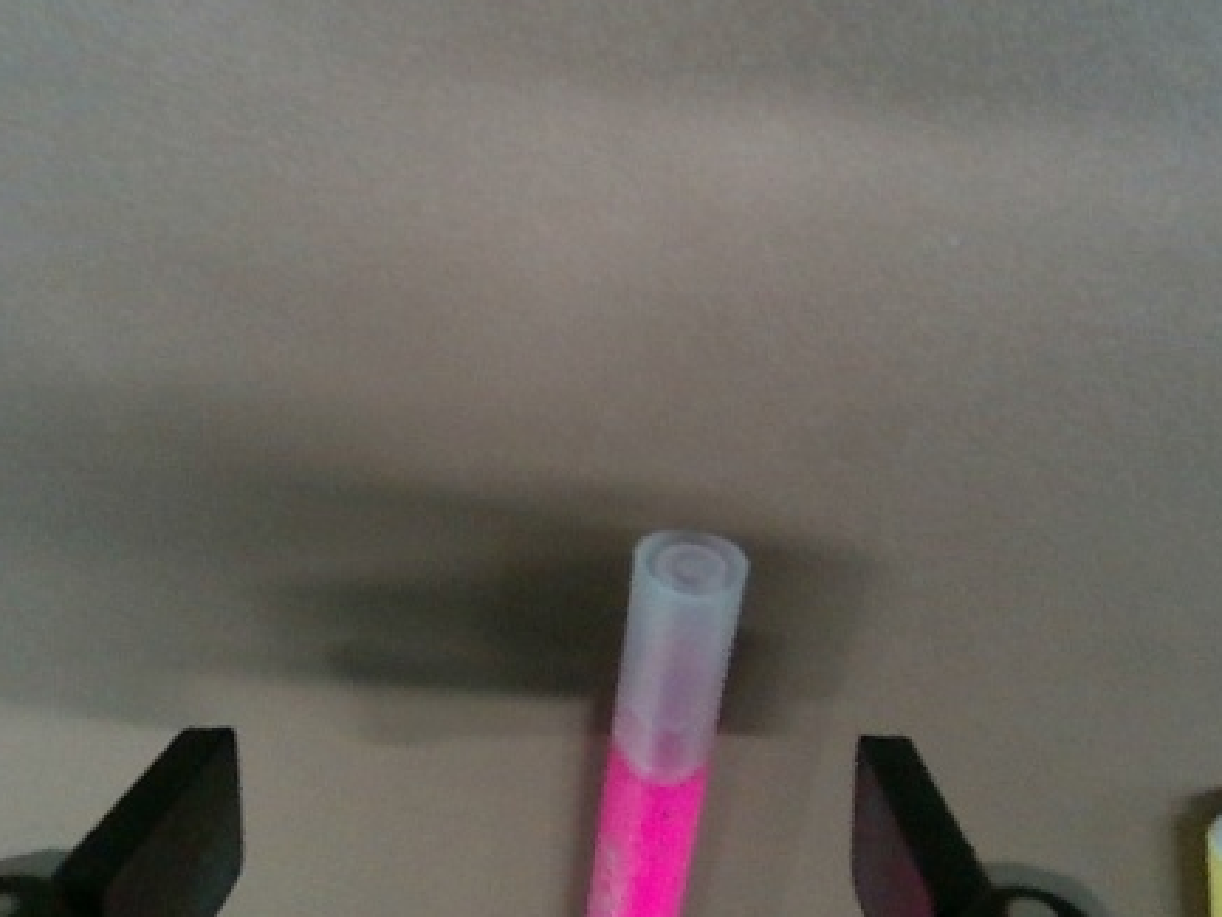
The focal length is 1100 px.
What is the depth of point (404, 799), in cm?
17.8
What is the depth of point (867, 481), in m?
0.146
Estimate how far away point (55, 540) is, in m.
0.153
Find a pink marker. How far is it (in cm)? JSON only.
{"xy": [650, 850], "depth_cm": 16.9}
